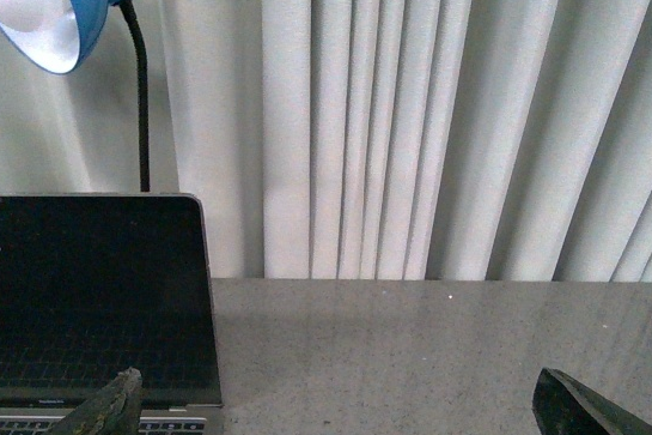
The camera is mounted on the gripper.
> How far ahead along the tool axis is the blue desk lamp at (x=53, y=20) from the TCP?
32.6 centimeters
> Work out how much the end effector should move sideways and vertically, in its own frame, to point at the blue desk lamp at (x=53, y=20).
left 18.9 centimeters; up 5.8 centimeters
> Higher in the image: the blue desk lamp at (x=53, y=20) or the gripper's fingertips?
the blue desk lamp at (x=53, y=20)
